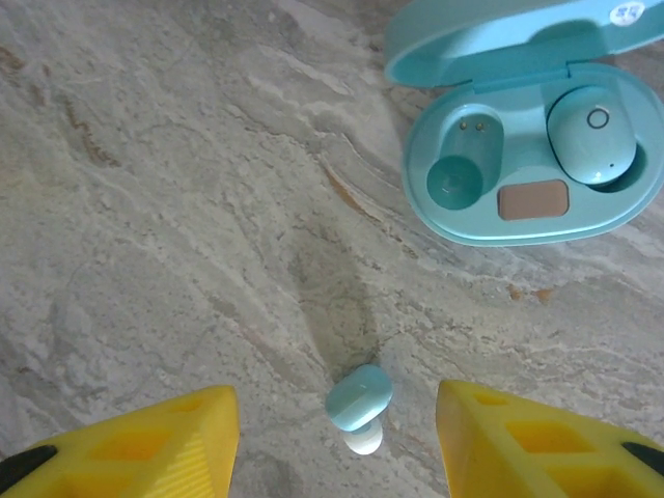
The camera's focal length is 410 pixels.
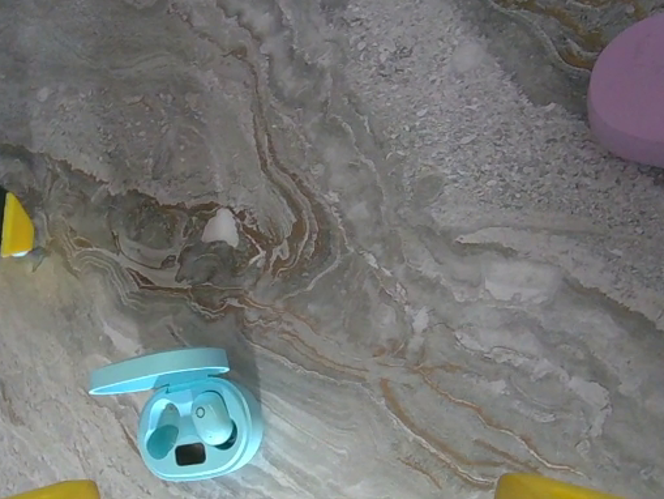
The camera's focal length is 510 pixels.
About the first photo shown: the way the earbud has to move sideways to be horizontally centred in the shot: left.
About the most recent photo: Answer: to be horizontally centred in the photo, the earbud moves right.
